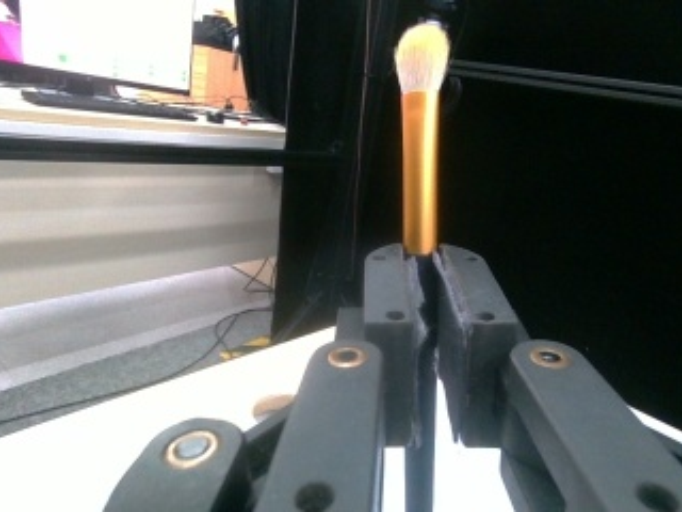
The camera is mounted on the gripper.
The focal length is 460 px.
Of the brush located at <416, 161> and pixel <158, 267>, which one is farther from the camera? pixel <158, 267>
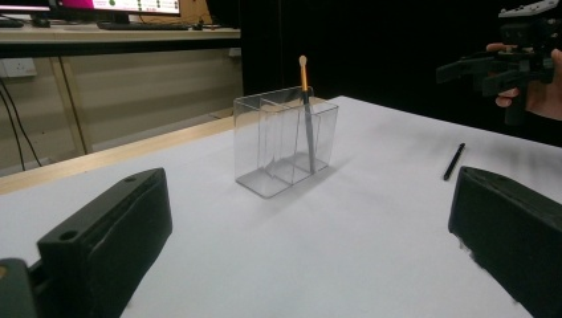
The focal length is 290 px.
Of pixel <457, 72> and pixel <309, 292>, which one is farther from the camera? pixel <457, 72>
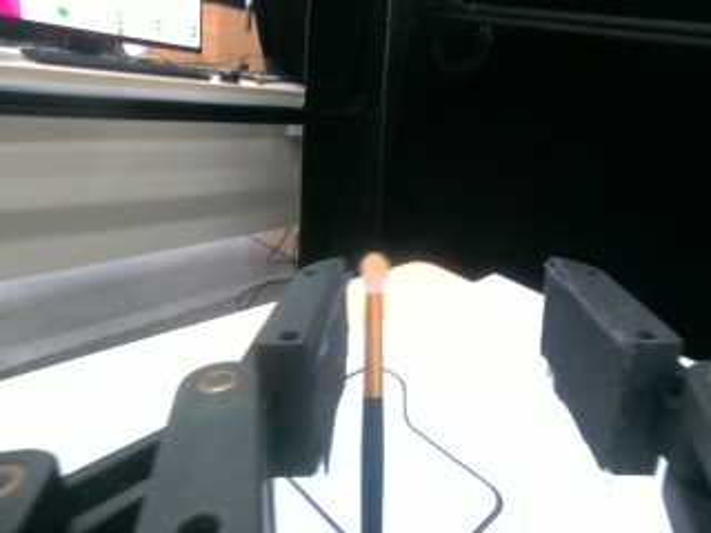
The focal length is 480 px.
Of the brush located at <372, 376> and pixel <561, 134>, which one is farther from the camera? pixel <561, 134>
